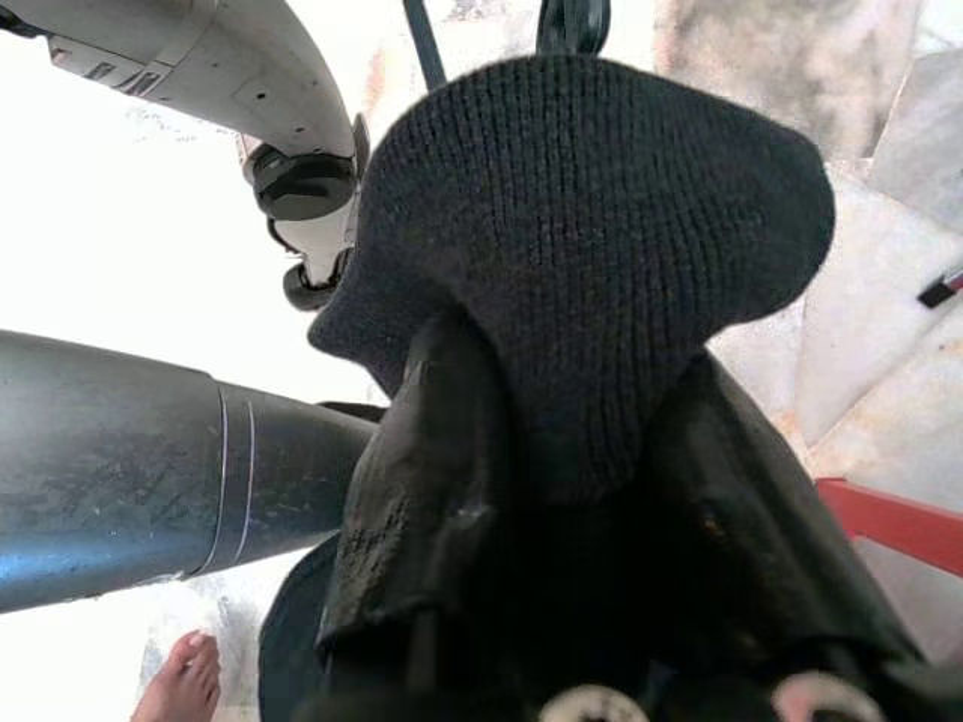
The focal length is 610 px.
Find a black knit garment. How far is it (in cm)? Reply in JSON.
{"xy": [610, 214], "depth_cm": 5.9}
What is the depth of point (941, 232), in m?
0.728
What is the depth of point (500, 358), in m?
0.065
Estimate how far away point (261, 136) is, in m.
0.380
